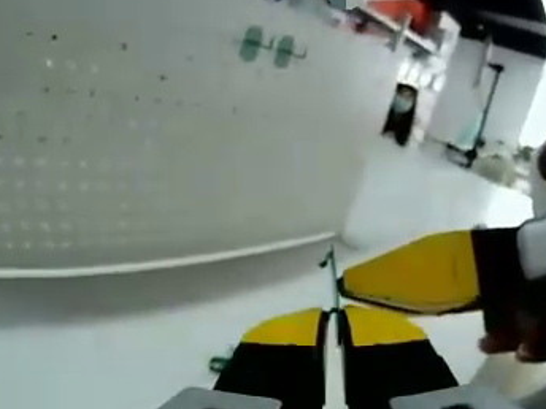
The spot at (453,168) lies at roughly 1.72 m from the camera.
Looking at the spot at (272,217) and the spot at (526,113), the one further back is the spot at (526,113).
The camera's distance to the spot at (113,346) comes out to 0.31 m.
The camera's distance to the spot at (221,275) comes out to 0.48 m.
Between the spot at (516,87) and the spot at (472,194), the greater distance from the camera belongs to the spot at (516,87).
